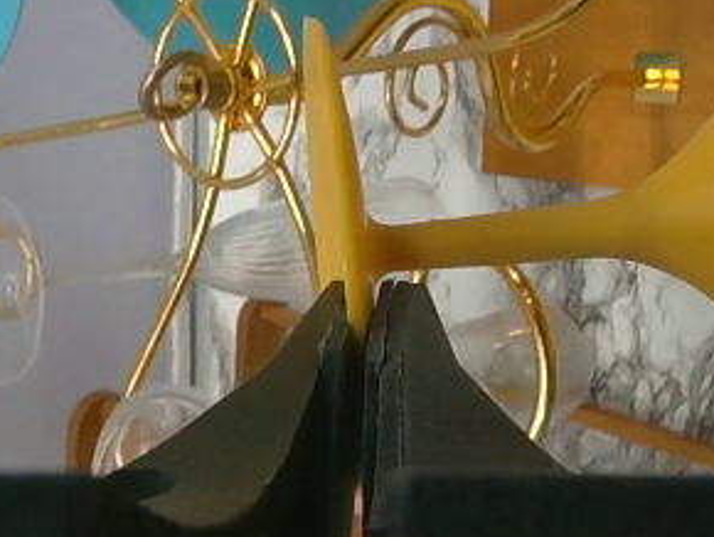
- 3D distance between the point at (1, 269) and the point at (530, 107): 321 mm
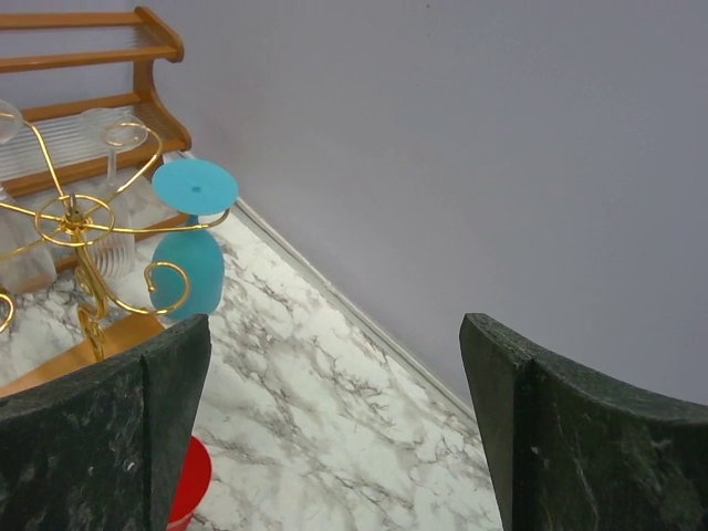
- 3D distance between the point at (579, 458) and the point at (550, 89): 517 mm
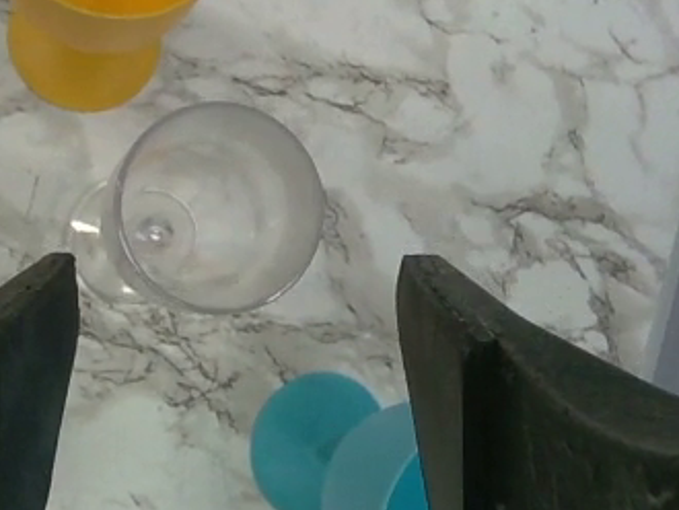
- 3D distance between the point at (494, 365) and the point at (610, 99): 441 mm
